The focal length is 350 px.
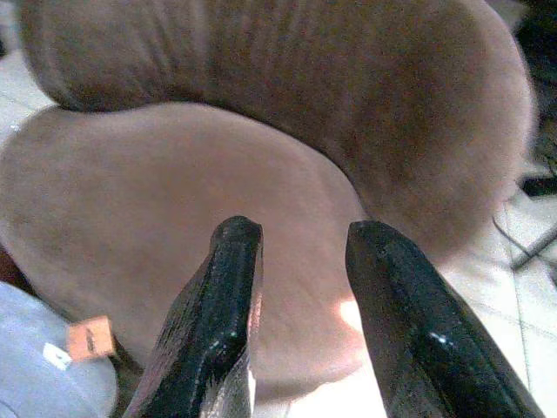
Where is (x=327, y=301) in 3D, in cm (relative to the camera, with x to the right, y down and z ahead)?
(7.0, 13.7, 49.5)

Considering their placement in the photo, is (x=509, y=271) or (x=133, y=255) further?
(x=509, y=271)

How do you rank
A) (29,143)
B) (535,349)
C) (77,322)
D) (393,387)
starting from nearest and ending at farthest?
(393,387)
(77,322)
(29,143)
(535,349)

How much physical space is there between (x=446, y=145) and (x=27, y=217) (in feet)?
1.924

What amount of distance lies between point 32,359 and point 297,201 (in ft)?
1.347

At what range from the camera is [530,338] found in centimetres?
93.4

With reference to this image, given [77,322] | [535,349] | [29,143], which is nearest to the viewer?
[77,322]

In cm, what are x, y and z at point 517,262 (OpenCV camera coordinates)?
(77.0, 18.6, 112.0)

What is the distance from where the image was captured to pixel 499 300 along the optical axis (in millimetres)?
1005

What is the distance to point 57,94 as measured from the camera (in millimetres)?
632

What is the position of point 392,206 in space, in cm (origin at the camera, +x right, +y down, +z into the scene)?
(17.6, 0.3, 54.2)

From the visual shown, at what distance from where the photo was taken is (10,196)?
0.511 m

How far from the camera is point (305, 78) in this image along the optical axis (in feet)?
2.196

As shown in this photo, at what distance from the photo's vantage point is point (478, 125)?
1.483ft

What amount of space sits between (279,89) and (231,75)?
10.6 cm

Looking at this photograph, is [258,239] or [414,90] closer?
[258,239]

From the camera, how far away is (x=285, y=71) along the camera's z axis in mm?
677

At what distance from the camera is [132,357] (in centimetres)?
42.8

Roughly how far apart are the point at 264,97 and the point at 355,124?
20.0 cm

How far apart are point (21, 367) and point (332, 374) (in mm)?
372

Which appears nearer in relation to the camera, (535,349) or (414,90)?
(414,90)

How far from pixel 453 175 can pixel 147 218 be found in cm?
42.0

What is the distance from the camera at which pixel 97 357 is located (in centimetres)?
42.2
